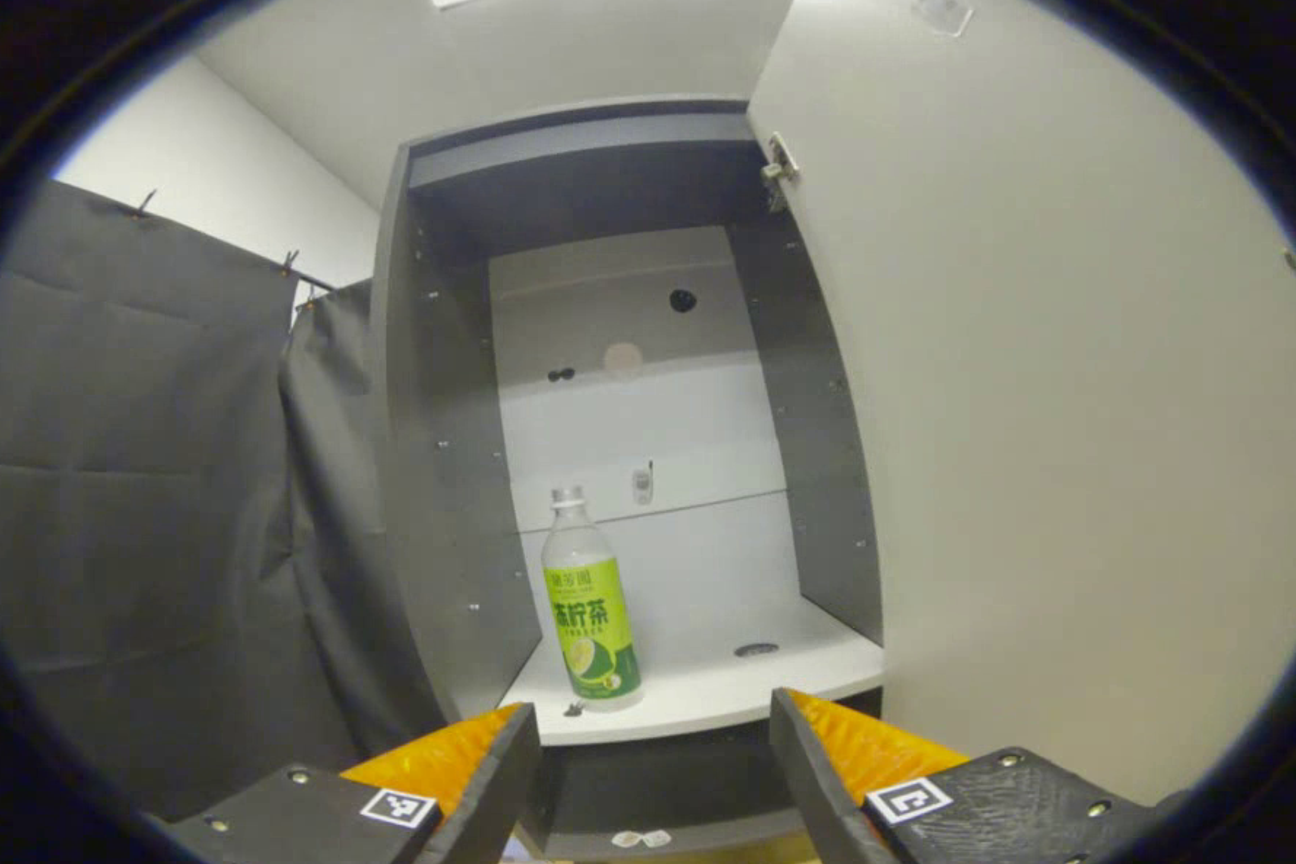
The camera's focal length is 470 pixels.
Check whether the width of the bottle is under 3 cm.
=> no
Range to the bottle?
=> The z-distance from the camera to the bottle is 36.1 cm.
